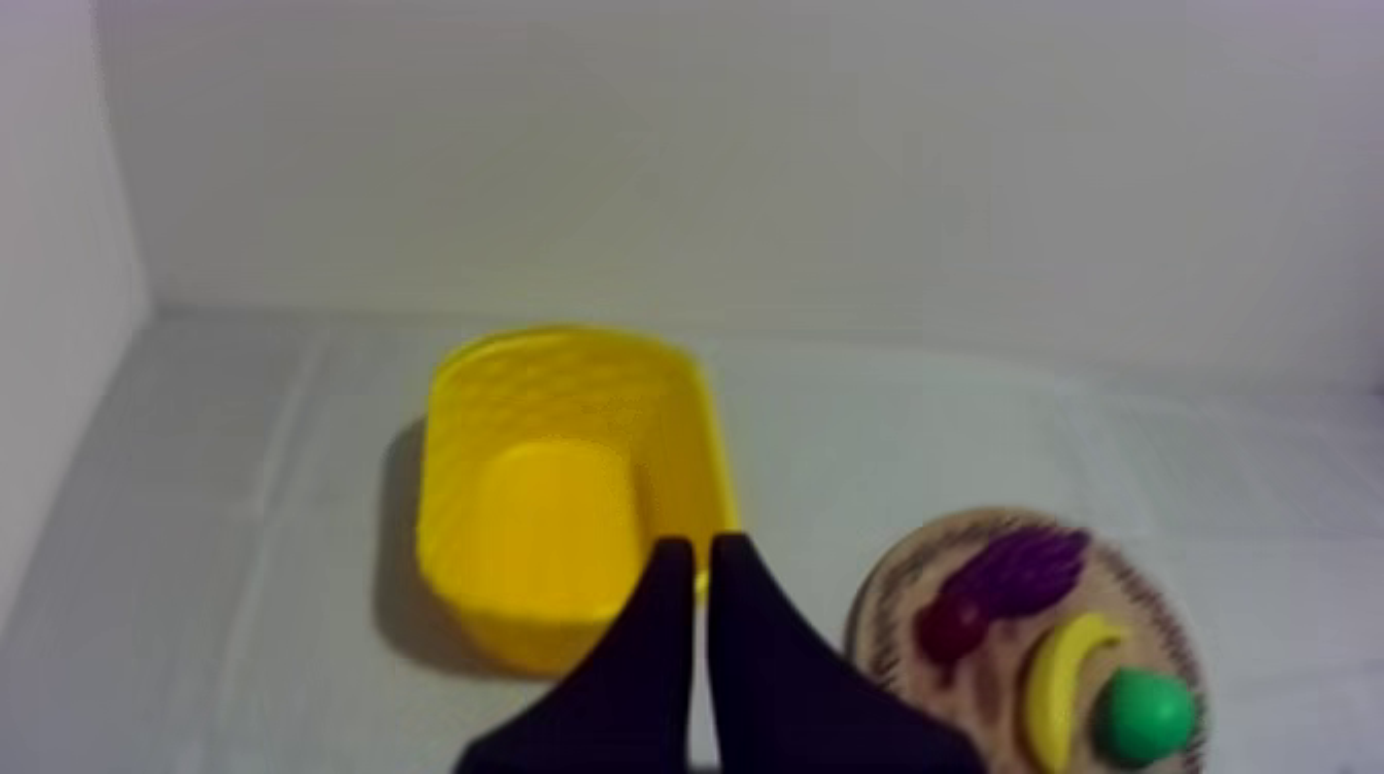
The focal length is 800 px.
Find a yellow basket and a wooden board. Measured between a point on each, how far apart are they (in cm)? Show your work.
Yellow basket: at (573, 466), depth: about 63.1 cm
Wooden board: at (973, 702), depth: about 52.9 cm
Difference in the image plane: about 34.6 cm
Depth difference = 63.1 - 52.9 = 10.2 cm
Distance = sqrt(difference in the image plane^2 + depth difference^2) = sqrt(34.6^2 + 10.2^2) = 36.1 cm
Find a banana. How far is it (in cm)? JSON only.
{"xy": [1084, 632], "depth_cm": 54.5}
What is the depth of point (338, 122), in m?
0.591
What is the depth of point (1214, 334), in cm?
82.6
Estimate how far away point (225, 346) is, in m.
0.664
